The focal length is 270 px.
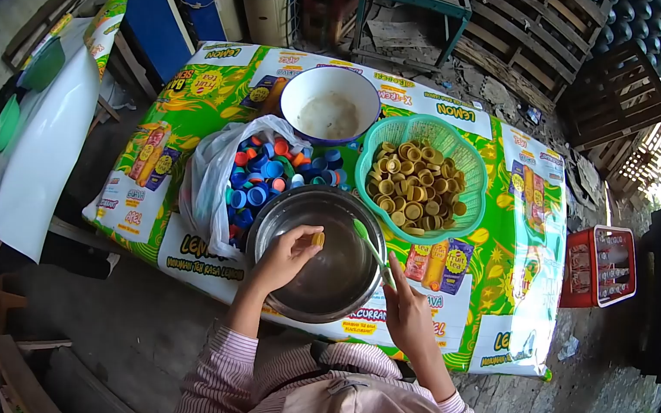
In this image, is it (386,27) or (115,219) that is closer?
(115,219)

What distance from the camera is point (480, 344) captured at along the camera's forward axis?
440 millimetres

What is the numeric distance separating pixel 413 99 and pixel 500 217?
36.8 centimetres

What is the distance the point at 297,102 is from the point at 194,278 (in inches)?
17.73

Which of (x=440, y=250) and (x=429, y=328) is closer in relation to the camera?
(x=429, y=328)

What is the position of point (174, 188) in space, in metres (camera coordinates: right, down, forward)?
(-0.359, -0.045, 0.536)

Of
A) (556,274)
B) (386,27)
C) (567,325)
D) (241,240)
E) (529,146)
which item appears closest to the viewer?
(241,240)

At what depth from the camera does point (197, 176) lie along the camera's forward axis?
0.456 m

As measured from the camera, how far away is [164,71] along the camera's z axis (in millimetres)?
1173

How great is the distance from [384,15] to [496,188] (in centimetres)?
212.3

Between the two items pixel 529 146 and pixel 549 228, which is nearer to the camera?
pixel 549 228

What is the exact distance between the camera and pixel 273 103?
1.967ft

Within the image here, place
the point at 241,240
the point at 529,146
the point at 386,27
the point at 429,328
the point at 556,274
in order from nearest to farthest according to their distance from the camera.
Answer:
the point at 429,328
the point at 241,240
the point at 556,274
the point at 529,146
the point at 386,27

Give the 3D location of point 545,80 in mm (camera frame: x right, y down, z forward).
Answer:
(1712, -1054, 1438)

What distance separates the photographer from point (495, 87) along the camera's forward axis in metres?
1.646

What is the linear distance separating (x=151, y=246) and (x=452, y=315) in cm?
64.9

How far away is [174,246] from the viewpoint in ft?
1.593

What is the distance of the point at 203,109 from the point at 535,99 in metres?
2.289

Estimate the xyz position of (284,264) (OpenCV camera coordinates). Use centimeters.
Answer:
(-6.4, 8.0, 35.9)

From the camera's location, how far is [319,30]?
1600mm

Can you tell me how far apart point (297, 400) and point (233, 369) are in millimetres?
128

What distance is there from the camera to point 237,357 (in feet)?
0.968

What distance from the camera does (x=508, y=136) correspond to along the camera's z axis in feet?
1.997
